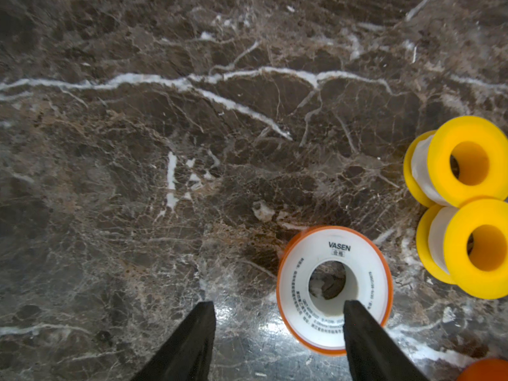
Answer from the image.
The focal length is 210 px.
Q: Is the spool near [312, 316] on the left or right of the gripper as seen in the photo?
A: Compared with the jaws, the spool near [312, 316] is off to the right.
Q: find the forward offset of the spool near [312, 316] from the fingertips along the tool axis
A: The gripper's remaining advance to be level with the spool near [312, 316] is 0.9 in.
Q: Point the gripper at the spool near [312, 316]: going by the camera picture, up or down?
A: Seen from the hand camera, aiming at the spool near [312, 316] calls for a shift down.
